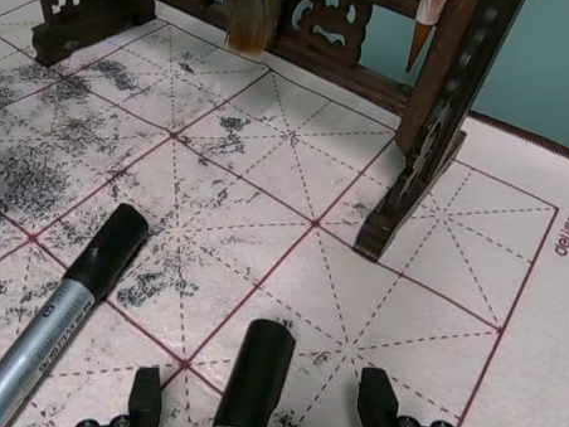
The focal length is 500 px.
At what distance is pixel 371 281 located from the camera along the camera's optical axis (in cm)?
23.9

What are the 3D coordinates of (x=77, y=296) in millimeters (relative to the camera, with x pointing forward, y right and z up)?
(197, -85, -34)

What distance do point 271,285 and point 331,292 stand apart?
2.8cm

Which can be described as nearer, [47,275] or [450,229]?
[47,275]

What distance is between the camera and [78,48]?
0.34m

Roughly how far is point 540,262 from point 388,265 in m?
0.08

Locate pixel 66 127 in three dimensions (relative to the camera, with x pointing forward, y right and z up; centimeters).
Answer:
(28.3, -12.9, 5.1)

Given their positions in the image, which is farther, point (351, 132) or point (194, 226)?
point (351, 132)

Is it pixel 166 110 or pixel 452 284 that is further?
pixel 166 110

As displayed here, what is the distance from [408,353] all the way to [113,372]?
0.12m

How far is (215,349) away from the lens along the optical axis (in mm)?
205

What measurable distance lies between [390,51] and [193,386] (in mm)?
252

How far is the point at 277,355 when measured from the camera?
19.0 centimetres

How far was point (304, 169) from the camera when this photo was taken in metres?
0.28

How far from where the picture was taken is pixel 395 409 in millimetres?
146

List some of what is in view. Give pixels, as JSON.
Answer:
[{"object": "water-based marker", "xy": [246, 415]}]

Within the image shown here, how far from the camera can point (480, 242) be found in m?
0.26

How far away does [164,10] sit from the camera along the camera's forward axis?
1.272 ft
